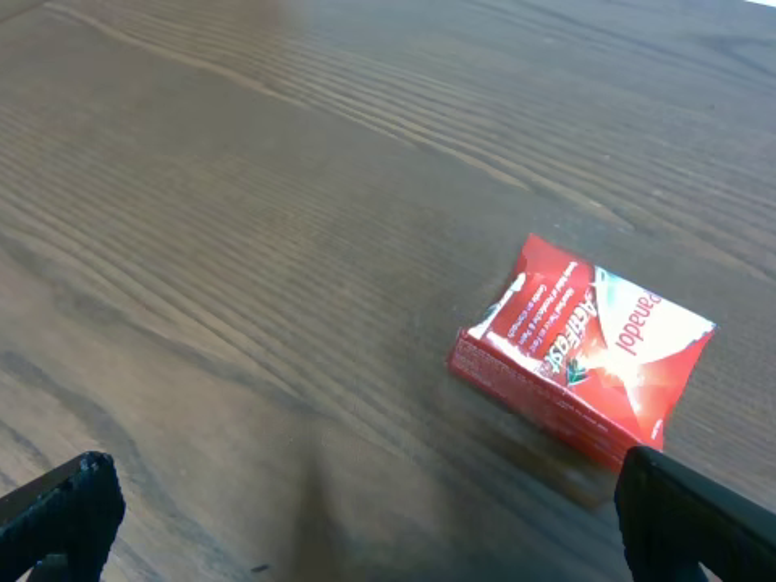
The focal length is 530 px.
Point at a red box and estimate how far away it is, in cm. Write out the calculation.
Location: (581, 350)
Endpoints: (488, 310), (675, 401)
Apparent size = sqrt((675 - 488)**2 + (401 - 310)**2) = 208 px
Physical size ~ 7.6 cm
Distance from the camera = focal length * physical size / apparent size = 530 * 7.6 / 208 = 19.4 cm
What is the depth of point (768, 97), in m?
0.369
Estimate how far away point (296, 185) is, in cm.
31.0
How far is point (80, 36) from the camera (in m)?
0.418
